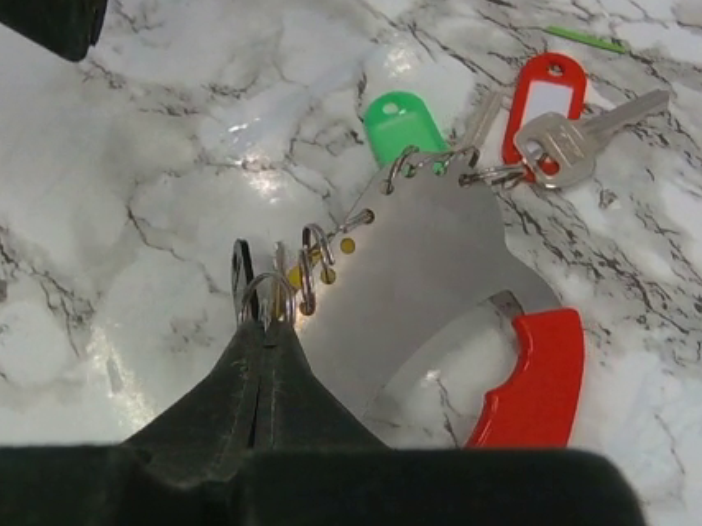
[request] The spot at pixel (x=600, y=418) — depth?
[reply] 189 mm
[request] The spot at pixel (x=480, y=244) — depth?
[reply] 184 mm
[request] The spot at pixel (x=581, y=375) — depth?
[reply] 187 mm
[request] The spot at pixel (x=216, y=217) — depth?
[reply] 224 mm
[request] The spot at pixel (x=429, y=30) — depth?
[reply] 239 mm
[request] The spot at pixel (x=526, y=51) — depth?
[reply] 231 mm
